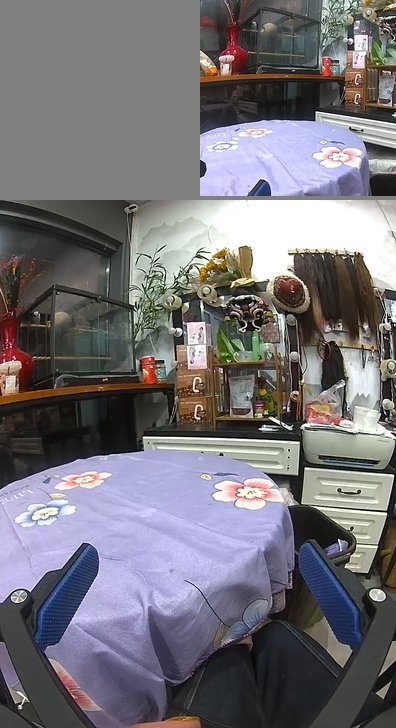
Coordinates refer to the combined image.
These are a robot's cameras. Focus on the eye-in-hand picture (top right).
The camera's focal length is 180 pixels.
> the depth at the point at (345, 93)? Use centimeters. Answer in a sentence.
Seen from the camera, the point at (345, 93) lies at a depth of 149.1 centimeters.
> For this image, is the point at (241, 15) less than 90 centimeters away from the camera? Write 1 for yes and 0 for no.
0
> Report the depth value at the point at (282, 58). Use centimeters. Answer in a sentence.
The z-distance from the camera to the point at (282, 58) is 150.3 centimeters.
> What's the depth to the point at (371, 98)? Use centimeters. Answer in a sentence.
The z-distance from the camera to the point at (371, 98) is 128.1 centimeters.
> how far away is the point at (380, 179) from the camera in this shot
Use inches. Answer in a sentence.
From the lens, the point at (380, 179) is about 25.4 inches away.
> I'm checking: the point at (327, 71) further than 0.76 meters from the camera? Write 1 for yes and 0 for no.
1
